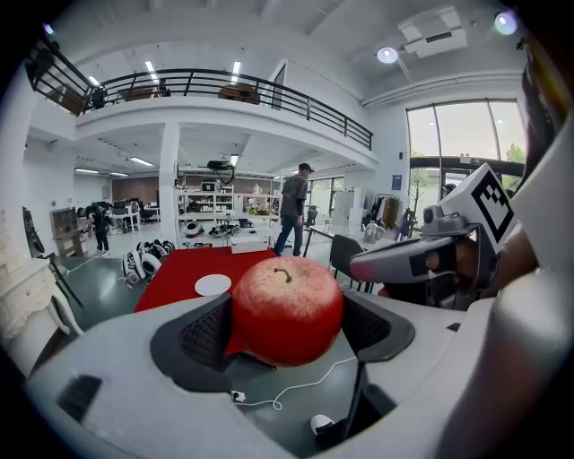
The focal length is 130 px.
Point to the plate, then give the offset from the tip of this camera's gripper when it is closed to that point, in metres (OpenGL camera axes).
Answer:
(213,283), offset (-0.335, -0.194, -0.418)

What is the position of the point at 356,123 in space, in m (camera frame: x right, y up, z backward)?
(2.151, 3.261, -3.326)

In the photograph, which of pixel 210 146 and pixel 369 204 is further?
pixel 369 204

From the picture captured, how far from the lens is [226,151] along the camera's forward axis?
3740 mm

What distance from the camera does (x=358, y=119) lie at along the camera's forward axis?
11.592 feet

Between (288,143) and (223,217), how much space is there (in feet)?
8.71

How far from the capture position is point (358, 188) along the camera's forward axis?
4173mm

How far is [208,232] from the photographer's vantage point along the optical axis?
251.6 centimetres

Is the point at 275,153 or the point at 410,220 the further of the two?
the point at 275,153

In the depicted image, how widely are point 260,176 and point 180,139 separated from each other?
102.27 inches

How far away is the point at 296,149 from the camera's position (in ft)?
12.24

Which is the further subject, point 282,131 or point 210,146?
point 210,146

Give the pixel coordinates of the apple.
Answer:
(288,310)

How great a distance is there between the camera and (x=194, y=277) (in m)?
0.56

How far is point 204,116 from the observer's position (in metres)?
1.69

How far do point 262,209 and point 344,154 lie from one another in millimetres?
2579

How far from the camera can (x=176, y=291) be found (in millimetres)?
437

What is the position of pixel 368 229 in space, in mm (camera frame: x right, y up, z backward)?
(888, -15, -1361)

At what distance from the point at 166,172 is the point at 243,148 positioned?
7.725 ft
